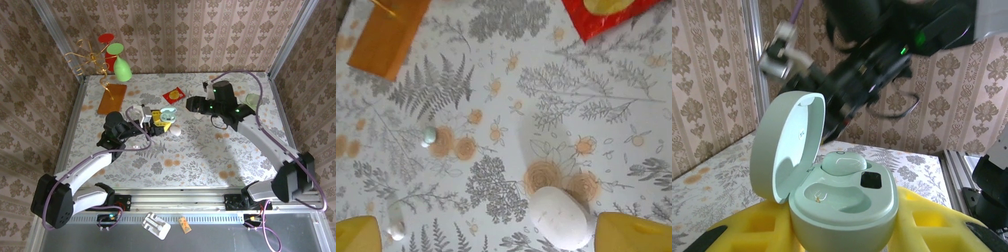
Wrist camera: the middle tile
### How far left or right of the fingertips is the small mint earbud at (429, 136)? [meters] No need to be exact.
That's 0.07 meters to the left.

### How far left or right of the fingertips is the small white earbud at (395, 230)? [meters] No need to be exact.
That's 0.11 meters to the left.

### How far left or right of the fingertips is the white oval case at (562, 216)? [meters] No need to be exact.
That's 0.07 meters to the right.

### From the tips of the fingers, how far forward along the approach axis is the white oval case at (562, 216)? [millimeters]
Around 156 millimeters forward.

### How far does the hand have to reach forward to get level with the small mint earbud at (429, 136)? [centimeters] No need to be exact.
Approximately 31 centimeters.

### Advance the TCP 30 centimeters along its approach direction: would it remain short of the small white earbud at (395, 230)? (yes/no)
No

